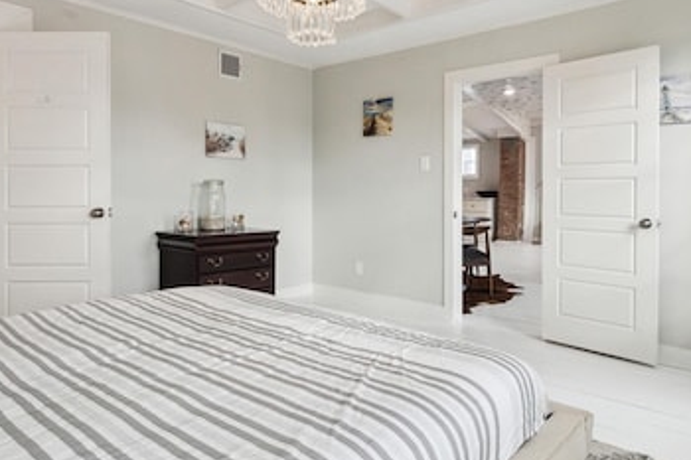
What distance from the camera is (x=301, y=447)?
3.28ft

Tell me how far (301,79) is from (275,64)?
356 mm

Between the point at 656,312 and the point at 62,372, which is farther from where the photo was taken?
the point at 656,312

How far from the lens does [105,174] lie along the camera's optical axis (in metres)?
3.32

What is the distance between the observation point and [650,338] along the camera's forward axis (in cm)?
316

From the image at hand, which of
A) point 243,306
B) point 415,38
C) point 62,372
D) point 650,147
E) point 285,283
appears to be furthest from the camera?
point 285,283

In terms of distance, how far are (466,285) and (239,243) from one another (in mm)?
2910

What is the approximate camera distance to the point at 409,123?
177 inches

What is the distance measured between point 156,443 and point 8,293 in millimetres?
2784

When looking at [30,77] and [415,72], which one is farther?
[415,72]

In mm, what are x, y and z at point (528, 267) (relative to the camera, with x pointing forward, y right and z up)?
(7314, 2675, -525)

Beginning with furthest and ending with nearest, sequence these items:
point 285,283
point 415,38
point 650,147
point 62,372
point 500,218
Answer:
point 500,218, point 285,283, point 415,38, point 650,147, point 62,372

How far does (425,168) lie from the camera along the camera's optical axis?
4.44 meters

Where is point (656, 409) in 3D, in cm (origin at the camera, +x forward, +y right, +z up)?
(256, 158, -90)

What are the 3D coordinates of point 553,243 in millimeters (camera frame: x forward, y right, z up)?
(3624, 1518, -90)

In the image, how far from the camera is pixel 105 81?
325cm

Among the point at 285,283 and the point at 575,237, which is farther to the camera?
the point at 285,283

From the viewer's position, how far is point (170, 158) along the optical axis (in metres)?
4.12

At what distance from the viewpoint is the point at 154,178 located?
4.04 metres

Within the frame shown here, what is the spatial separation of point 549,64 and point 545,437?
2933mm

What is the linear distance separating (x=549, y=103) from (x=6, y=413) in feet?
11.6

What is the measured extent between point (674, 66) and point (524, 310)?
2.42 m

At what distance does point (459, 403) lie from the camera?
1231 mm
